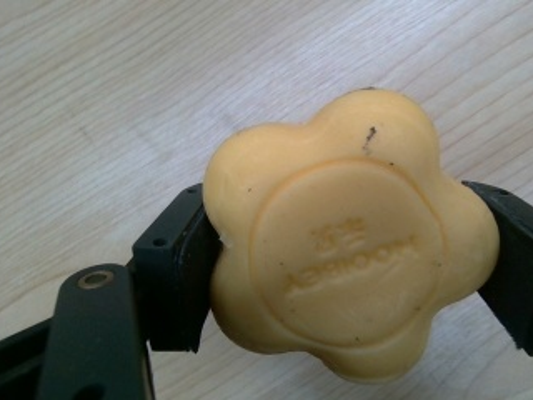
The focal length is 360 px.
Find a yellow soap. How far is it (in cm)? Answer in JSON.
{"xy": [360, 237], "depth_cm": 6.2}
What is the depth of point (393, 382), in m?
0.143
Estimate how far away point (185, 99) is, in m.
0.137
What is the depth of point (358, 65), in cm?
13.3
